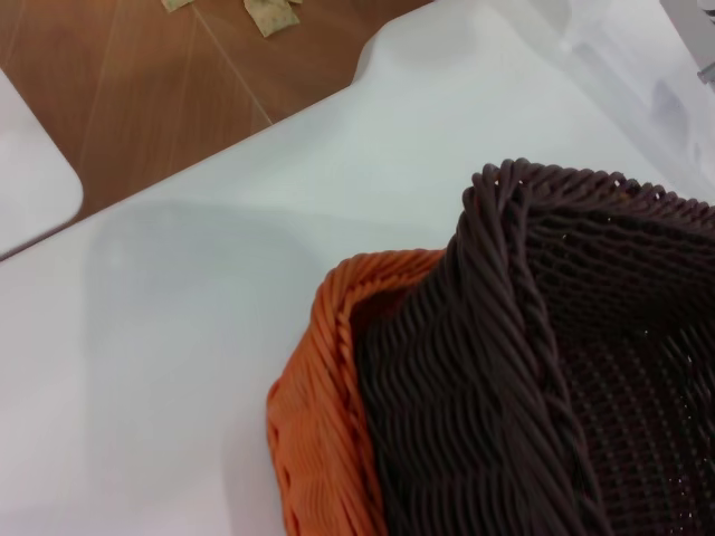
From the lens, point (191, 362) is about 29 cm away.
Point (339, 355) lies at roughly 22 cm from the camera.
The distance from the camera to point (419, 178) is 41 cm.
